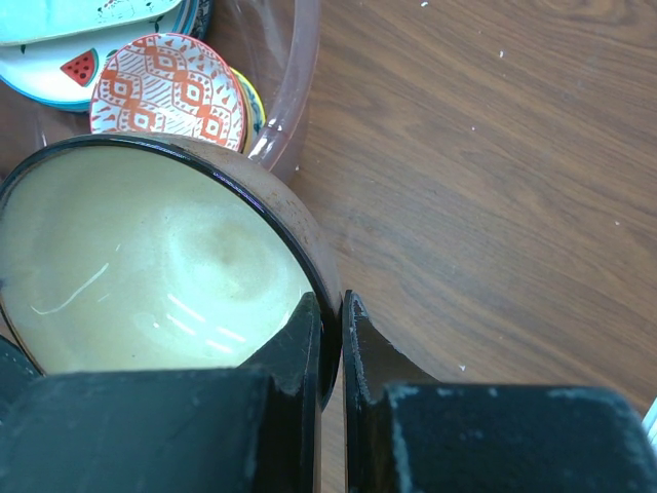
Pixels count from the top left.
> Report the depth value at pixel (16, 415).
0.032m.
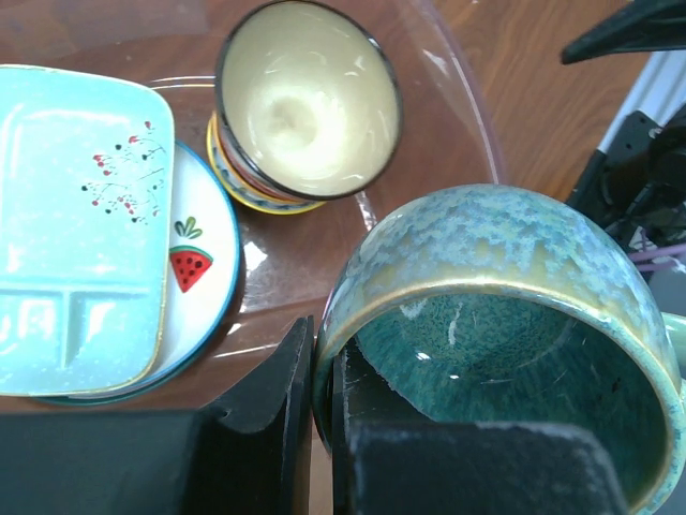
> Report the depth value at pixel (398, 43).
0.440m.
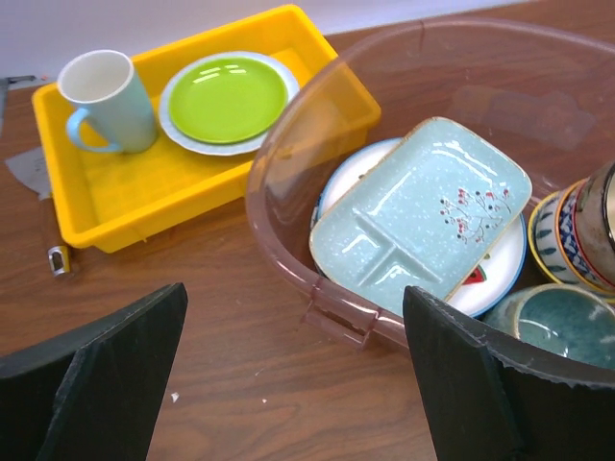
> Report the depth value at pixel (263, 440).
0.344m.
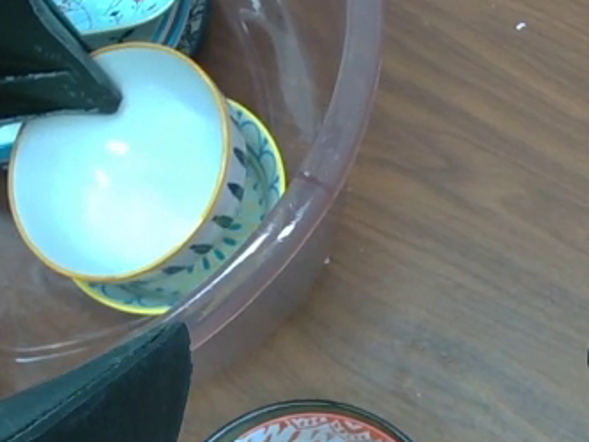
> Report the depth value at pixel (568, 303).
0.364m.
